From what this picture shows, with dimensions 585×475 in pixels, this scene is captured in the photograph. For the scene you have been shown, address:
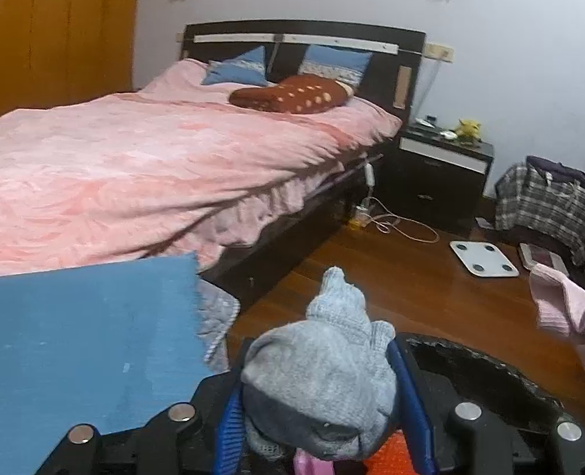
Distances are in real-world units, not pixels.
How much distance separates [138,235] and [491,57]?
192.3 centimetres

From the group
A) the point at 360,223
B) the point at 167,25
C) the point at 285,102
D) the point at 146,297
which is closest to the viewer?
the point at 146,297

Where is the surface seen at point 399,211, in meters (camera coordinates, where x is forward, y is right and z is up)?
(1.815, 0.567, 0.141)

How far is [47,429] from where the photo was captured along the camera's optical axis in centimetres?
23.1

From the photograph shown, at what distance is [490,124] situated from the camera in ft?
5.518

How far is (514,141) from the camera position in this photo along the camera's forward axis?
1639 millimetres

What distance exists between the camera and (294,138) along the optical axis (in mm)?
1151

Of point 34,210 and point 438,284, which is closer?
point 34,210

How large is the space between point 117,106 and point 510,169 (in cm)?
203.8

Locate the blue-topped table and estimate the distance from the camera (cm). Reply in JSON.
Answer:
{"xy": [38, 351], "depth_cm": 30.7}

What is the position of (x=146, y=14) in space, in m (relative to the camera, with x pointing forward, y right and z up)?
(2.676, -1.450, 2.144)

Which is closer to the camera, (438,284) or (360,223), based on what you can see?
(438,284)

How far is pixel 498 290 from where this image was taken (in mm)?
1291

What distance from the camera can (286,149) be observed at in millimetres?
1081

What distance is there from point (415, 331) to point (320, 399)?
1114mm

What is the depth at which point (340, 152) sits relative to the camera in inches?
52.27

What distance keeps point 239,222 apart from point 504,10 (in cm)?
183.0

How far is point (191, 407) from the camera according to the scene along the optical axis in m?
0.077
